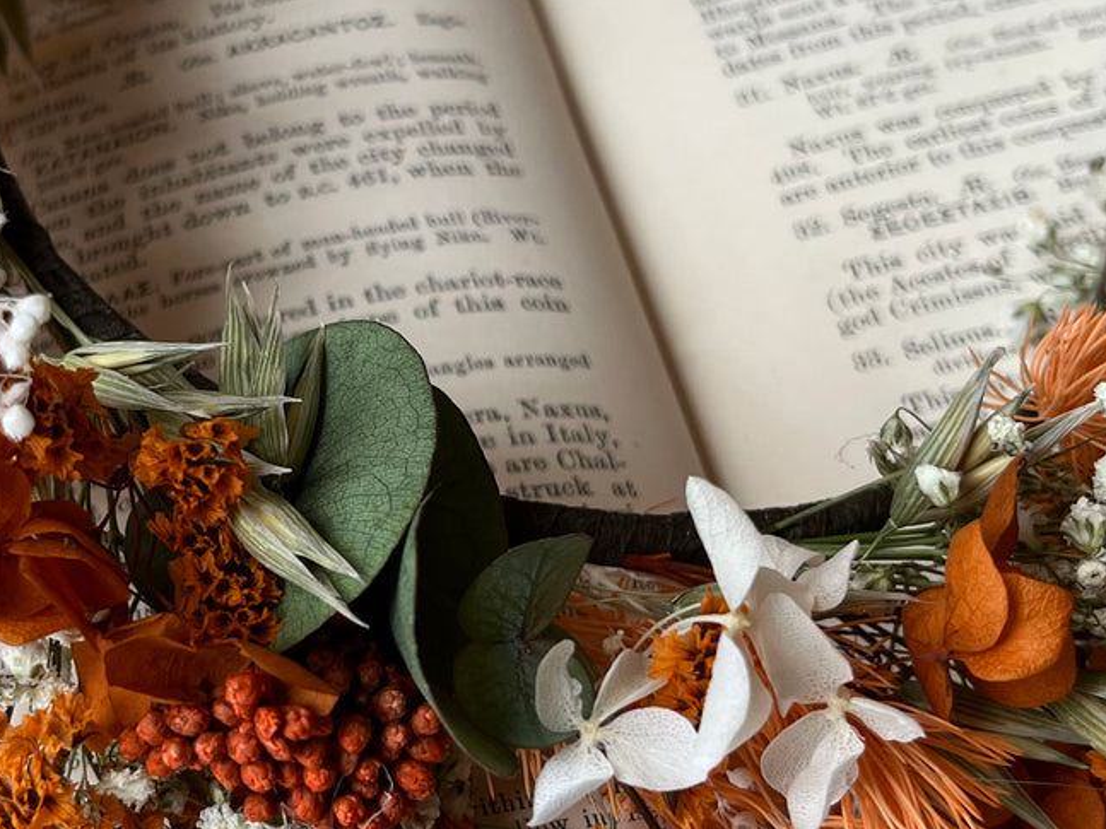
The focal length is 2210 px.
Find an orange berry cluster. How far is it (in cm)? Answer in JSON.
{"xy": [306, 746], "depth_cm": 19.4}
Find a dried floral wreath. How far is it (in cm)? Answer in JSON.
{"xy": [318, 481], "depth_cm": 20.2}
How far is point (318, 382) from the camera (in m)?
0.206
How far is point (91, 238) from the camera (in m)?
0.262
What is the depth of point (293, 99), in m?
0.266
